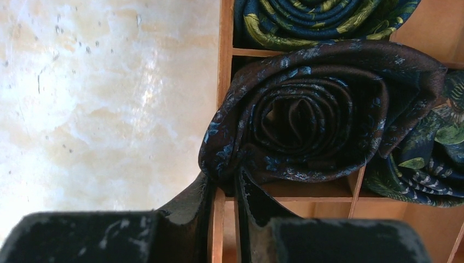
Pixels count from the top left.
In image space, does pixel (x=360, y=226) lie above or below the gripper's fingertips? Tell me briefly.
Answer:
In the photo, pixel (x=360, y=226) is below the gripper's fingertips.
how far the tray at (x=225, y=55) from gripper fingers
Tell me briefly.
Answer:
0.066 meters in a straight line.
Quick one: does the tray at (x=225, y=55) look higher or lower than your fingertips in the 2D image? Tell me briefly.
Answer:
In the 2D image, the tray at (x=225, y=55) appears higher than the fingertips.
